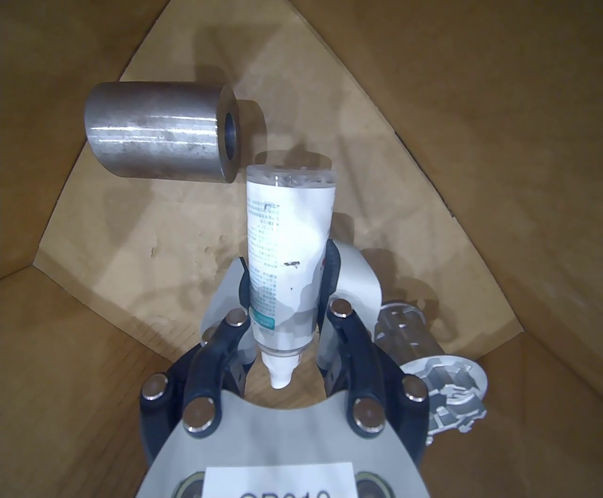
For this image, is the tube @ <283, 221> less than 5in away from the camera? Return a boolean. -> True
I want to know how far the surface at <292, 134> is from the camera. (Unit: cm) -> 11.1cm
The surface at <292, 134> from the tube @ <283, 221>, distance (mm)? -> 52mm
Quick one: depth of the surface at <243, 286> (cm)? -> 10.6cm
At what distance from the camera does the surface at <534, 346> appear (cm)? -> 14.7cm
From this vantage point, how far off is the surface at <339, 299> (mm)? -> 90mm
